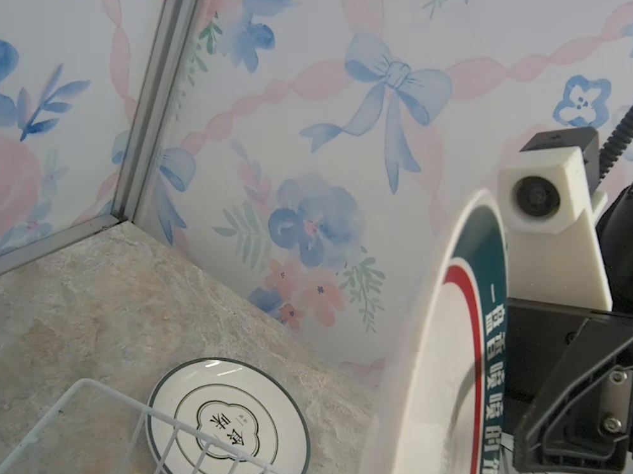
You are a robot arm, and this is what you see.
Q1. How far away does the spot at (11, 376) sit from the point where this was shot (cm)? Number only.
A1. 40.3

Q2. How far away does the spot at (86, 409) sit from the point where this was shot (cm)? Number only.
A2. 40.9

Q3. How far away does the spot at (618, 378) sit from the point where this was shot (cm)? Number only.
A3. 17.7

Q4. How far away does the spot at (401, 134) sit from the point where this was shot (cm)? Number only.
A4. 59.7

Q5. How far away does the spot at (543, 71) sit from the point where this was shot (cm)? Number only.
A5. 53.0

